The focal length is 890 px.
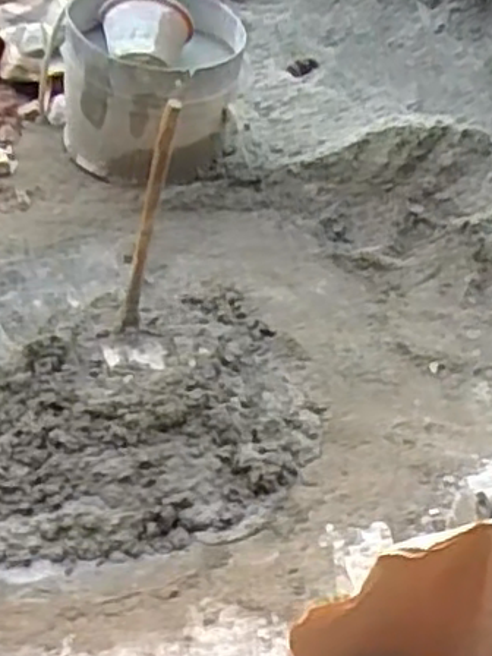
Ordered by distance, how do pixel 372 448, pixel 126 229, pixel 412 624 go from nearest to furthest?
pixel 412 624 < pixel 372 448 < pixel 126 229

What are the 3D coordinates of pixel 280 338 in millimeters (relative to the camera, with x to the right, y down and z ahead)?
(90, 30, 2392)

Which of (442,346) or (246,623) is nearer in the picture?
(246,623)

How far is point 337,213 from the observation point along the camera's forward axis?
282.9 centimetres

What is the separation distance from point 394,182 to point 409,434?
3.118 feet

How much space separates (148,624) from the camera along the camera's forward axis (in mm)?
1662

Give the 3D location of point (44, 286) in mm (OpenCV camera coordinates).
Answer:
(-562, -117, 2443)

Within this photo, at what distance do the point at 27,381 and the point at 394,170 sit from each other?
1.414 m

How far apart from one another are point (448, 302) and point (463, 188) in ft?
1.187

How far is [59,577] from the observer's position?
1.744 meters

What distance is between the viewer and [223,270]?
103.71 inches

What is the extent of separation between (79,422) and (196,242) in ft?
3.247

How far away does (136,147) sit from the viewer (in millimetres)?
2740

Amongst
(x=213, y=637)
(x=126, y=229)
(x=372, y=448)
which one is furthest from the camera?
(x=126, y=229)

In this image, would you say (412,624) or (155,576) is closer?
(412,624)

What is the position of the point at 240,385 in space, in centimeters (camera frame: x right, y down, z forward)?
(-1.4, 13.6, 209.2)

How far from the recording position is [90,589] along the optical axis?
67.46 inches

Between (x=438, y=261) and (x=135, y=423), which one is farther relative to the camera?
(x=438, y=261)

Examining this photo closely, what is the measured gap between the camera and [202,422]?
6.414ft

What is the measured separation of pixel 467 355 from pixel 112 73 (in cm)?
134.0

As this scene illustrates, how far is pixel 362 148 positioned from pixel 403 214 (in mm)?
261

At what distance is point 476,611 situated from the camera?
47.53 inches

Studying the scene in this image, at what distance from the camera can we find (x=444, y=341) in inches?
98.25
